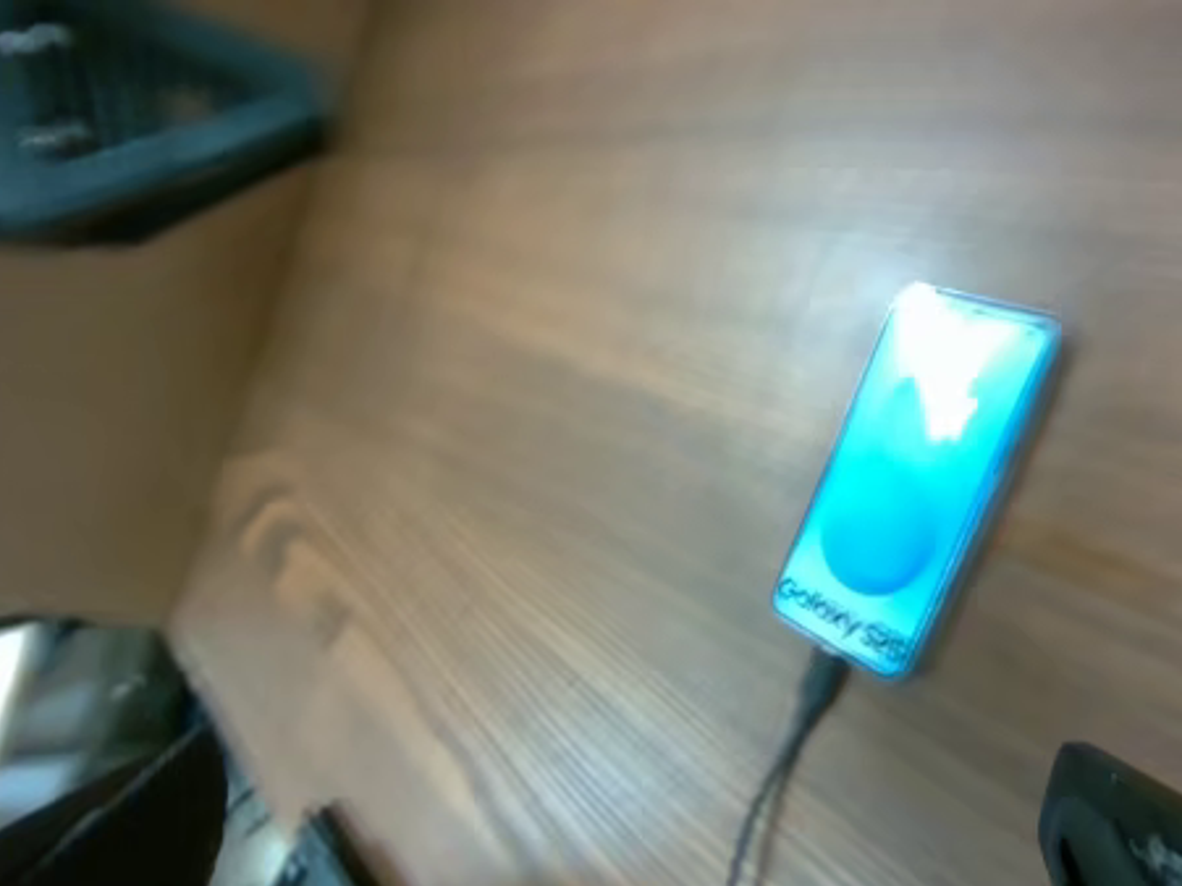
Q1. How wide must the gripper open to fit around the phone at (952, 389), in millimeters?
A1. roughly 69 millimeters

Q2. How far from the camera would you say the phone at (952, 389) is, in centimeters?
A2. roughly 32.9 centimeters

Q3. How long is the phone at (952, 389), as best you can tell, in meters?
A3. roughly 0.149 meters

